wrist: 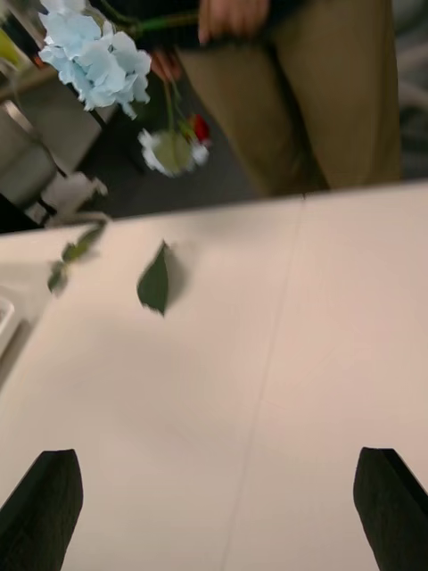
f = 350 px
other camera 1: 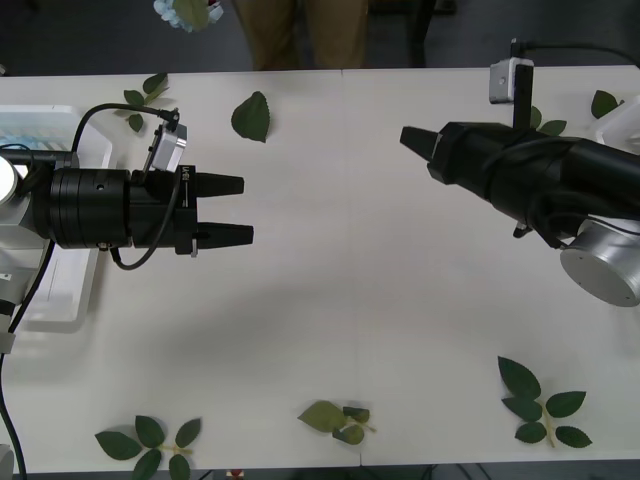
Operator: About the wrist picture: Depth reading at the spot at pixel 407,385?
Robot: about 28.7 cm
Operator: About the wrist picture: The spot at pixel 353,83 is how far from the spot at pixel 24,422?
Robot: about 66.3 cm
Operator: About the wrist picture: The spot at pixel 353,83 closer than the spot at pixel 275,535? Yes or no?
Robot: no
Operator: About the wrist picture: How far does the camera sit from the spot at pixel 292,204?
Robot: about 45.0 cm
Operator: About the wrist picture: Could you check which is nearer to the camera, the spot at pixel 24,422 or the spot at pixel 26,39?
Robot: the spot at pixel 24,422
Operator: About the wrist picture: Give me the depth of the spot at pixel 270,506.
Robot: about 28.9 cm
